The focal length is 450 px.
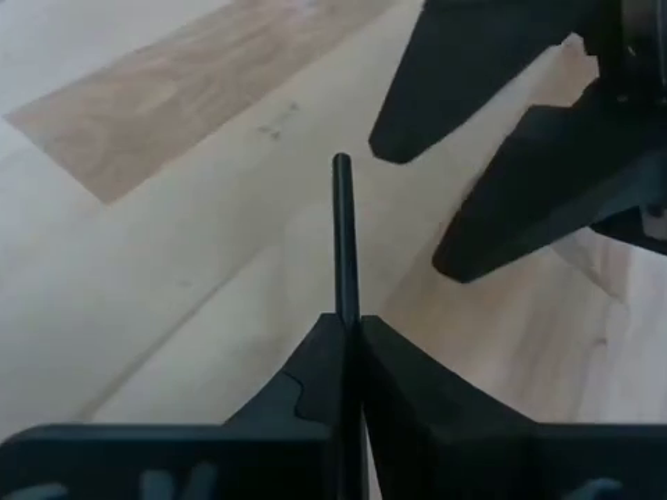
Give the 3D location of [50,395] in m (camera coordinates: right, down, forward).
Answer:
(-0.070, 0.036, 0.106)

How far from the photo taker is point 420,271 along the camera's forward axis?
164 mm

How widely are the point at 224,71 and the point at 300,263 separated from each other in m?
0.086

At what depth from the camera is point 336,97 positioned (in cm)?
19.0

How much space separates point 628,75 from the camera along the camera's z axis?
4.76 inches

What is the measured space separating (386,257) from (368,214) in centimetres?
1.8

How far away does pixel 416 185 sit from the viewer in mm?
183

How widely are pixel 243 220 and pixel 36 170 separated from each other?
0.064 m

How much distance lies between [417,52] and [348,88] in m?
0.116

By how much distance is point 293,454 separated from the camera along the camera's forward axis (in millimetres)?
36

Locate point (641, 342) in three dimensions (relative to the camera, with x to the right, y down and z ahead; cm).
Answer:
(12.4, 3.7, 18.8)

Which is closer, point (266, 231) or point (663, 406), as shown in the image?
point (266, 231)

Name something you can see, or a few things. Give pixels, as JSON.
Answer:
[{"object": "handle", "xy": [342, 284]}]

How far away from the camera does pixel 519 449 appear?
0.039m

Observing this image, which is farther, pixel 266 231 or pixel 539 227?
pixel 266 231

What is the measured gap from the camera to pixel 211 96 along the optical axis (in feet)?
0.548

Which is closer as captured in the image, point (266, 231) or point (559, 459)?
point (559, 459)

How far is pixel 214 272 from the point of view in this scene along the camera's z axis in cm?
13.6
